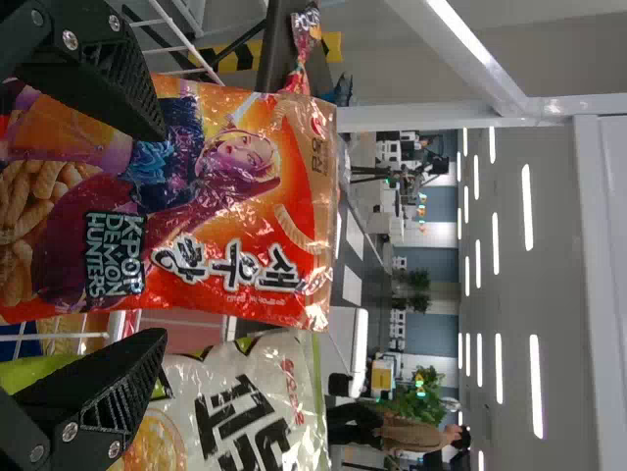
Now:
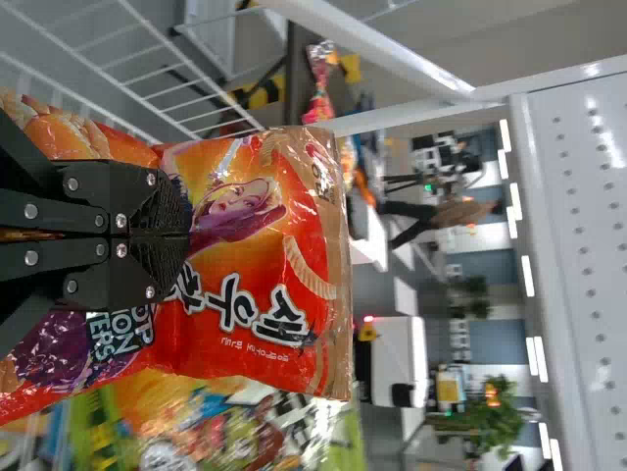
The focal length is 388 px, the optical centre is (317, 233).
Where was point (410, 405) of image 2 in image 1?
[347, 395]
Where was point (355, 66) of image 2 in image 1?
[338, 45]
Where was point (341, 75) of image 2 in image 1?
[322, 52]
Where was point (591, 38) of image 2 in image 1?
[571, 58]
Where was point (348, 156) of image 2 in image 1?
hidden
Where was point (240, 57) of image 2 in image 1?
[213, 13]
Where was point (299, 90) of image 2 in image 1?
[276, 62]
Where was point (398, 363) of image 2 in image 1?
[340, 353]
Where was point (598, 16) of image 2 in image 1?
[581, 37]
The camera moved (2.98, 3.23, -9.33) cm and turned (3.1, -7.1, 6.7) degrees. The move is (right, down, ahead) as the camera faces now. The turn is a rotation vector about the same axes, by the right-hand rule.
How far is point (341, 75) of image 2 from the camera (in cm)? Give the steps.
Same point in image 1: (322, 52)
Lens distortion: small
With the camera's turn undone = (322, 52) rotated by (-3.1, 7.1, -6.7) degrees = (350, 74)
Disparity in x = 350 - 341 = 9 px, too small to triangulate
Estimated depth ~ 176.7 cm
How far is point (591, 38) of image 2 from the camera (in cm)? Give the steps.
Same point in image 1: (571, 58)
Lens distortion: small
With the camera's turn undone = (571, 58) rotated by (-3.1, 7.1, -6.7) degrees = (615, 35)
Disparity in x = 615 - 591 = 24 px
Pixels from centre = 615 - 317 = 298 px
Depth = (focal length * move right - pixels from centre * move ahead) / disparity = (388 * 2.98 - 298 * (-9.33)) / 24 = (1156.24 - (-2780.34)) / 24 = 3936.58 / 24 = 164.0 cm
